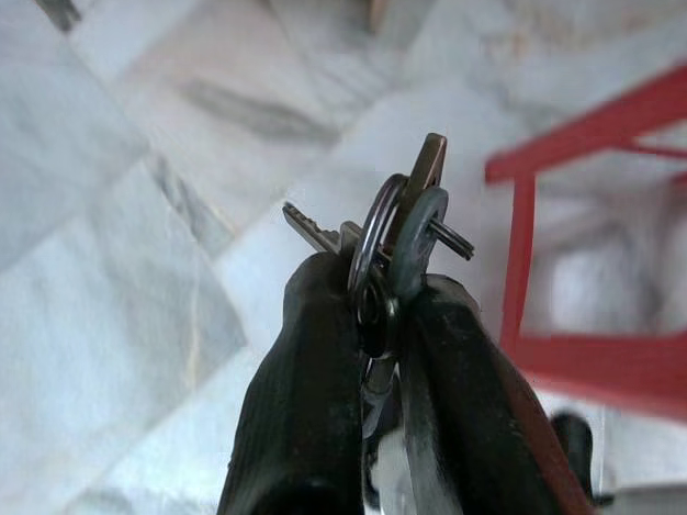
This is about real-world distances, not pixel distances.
Please give distance of point [154, 310] from point [71, 176]. Round it.
=> 24 centimetres.
Point [628, 427]: less than 100 centimetres from camera?
=> Yes.
Kindly provide the distance between point [240, 142] and point [628, 427]. Round it.
=> 72 centimetres.
Estimate how far from the lens point [154, 310] is. Round it.
=> 66 centimetres.
